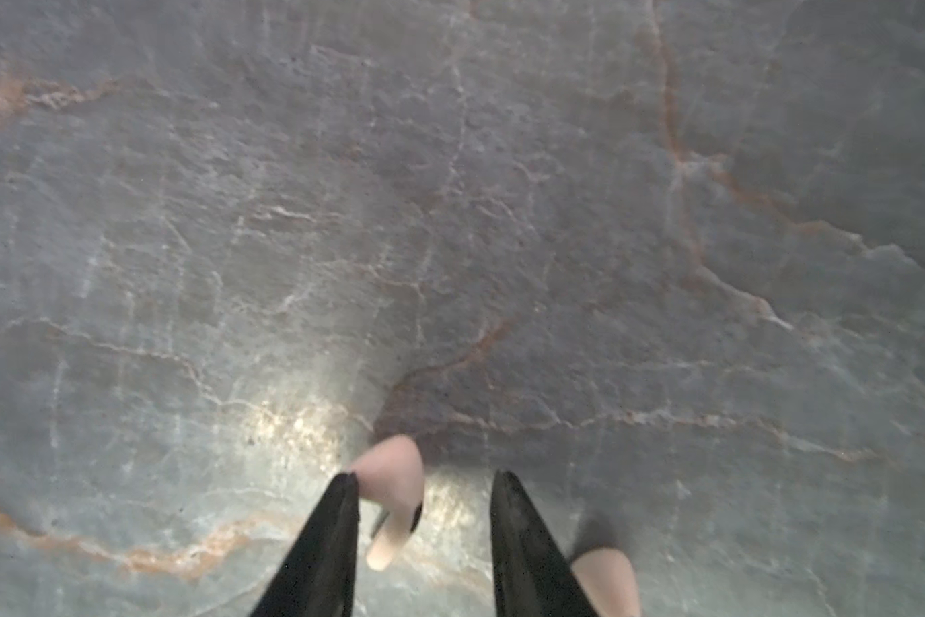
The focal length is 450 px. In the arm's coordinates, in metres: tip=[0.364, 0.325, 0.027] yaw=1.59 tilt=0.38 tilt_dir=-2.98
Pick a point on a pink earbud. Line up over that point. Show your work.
Pink earbud: at (391, 494)
Spot straight below the gripper: (423, 484)
Offset right in the picture ≈ -0.008 m
Offset up in the picture ≈ -0.001 m
Picture right, in the arm's axes = (cos(yaw), sin(yaw)) = (cos(1.59), sin(1.59)) = (-0.019, 1.000)
Picture up, in the arm's axes = (-sin(yaw), cos(yaw)) = (-1.000, -0.019)
Move = offset right * picture right + offset up * picture up = -0.008 * (-0.019, 1.000) + (-0.001) * (-1.000, -0.019) = (0.001, -0.008) m
New position = tip + move = (0.364, 0.325) + (0.001, -0.008) = (0.365, 0.317) m
Length of the move = sqrt(0.001^2 + (-0.008)^2) = 0.008 m
Lined up already (within 0.02 m)? 0.008 < 0.02, so yes
